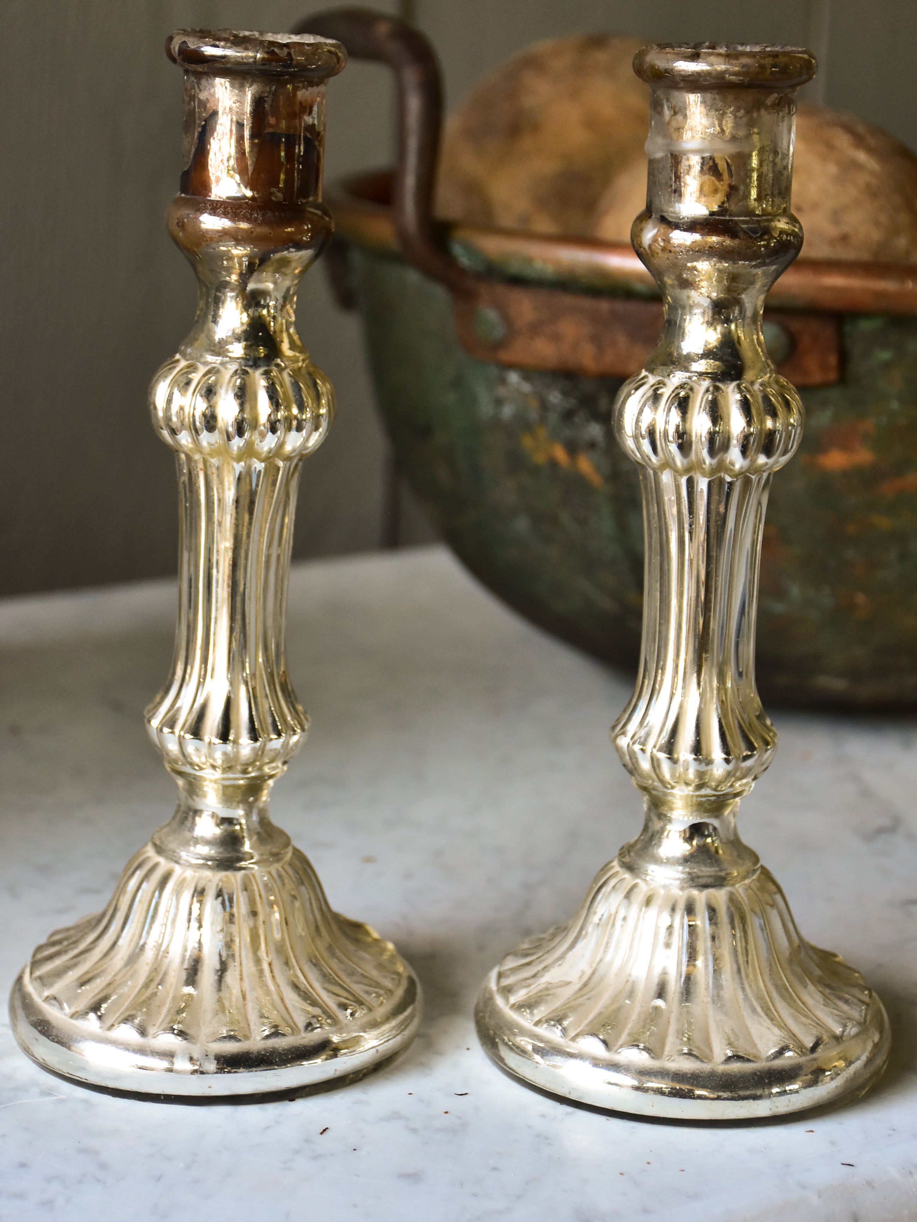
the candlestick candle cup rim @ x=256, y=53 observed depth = 54.3 cm
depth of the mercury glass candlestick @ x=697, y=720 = 57.8 cm
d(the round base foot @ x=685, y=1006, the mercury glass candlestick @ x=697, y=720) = 6.9 cm
